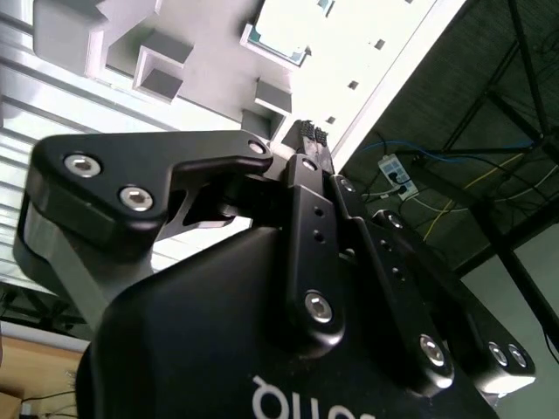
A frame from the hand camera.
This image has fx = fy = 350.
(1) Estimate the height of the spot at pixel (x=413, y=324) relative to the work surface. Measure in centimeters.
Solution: 26.1 cm
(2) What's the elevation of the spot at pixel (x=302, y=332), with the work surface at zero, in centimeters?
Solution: 27.0 cm
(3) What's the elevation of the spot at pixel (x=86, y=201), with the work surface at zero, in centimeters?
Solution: 25.0 cm
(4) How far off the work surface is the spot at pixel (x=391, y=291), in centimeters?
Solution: 25.3 cm
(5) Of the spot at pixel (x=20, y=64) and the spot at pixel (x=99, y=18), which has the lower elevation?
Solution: the spot at pixel (x=20, y=64)
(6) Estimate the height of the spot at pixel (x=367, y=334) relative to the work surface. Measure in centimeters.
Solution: 26.3 cm
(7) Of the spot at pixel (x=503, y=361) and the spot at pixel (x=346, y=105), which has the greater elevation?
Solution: the spot at pixel (x=503, y=361)
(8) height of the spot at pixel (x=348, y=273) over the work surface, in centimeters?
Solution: 24.4 cm
